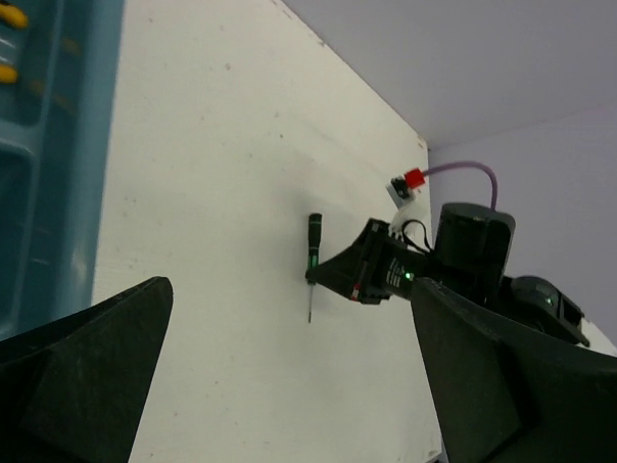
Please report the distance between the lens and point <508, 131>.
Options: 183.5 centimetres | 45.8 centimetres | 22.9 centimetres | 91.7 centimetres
91.7 centimetres

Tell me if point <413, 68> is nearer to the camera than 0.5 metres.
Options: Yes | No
No

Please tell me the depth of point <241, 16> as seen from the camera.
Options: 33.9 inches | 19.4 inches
19.4 inches

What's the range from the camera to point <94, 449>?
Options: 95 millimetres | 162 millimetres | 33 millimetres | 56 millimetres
95 millimetres

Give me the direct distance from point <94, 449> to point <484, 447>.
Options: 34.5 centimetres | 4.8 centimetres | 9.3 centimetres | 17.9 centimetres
9.3 centimetres

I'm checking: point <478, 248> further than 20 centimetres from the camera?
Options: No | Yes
Yes

